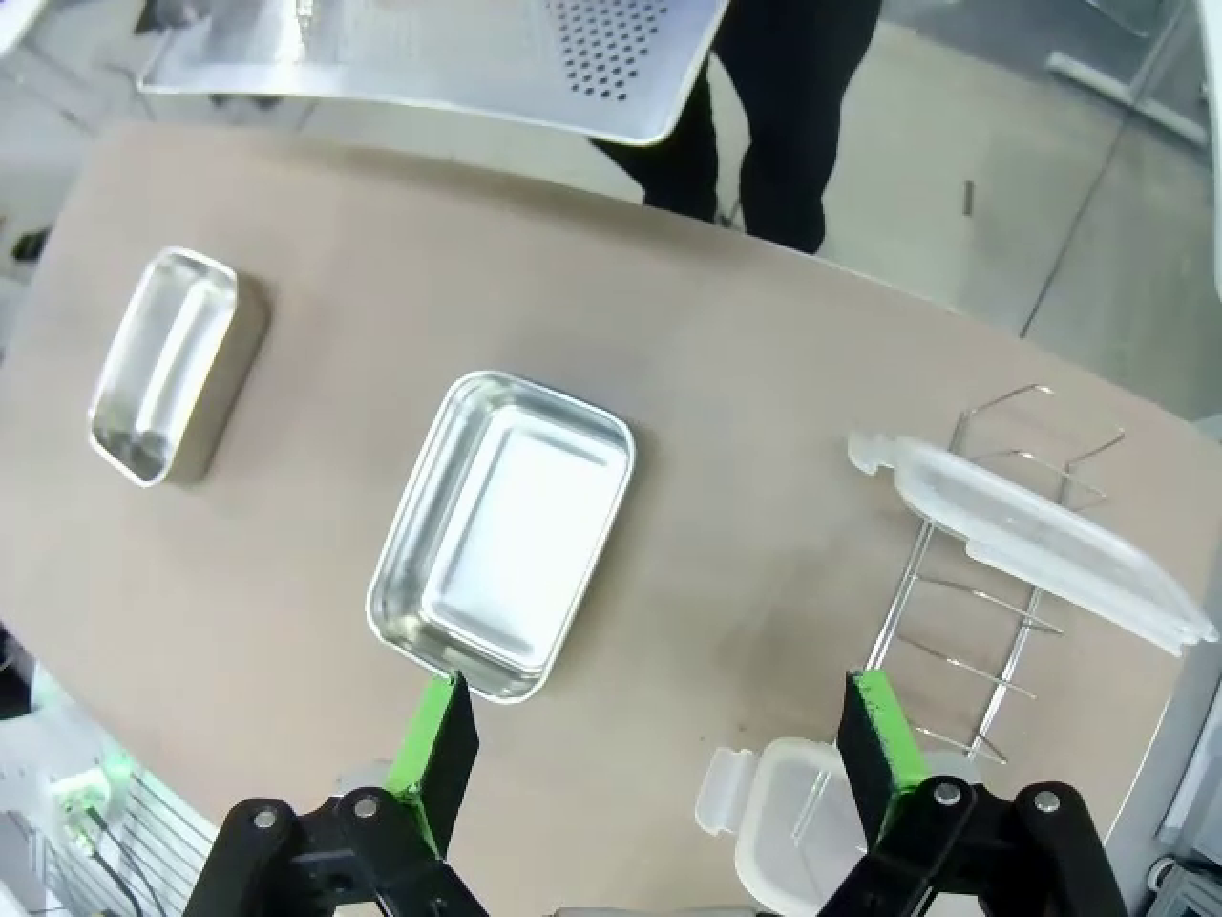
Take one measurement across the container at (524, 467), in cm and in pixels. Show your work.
True size ~ 12.8 cm
Edge pixels: (404, 496), (591, 573)
Apparent size = sqrt((591 - 404)**2 + (573 - 496)**2) = 202 px
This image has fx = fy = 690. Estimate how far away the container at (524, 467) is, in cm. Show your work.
Depth = focal length * true size / apparent size = 690 * 12.8 / 202 = 43.7 cm
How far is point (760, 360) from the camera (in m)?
0.436
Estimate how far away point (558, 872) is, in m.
0.425
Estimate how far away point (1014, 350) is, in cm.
40.4
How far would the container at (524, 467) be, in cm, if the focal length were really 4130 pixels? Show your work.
Depth = focal length * true size / apparent size = 4130 * 12.8 / 202 = 261.7 cm
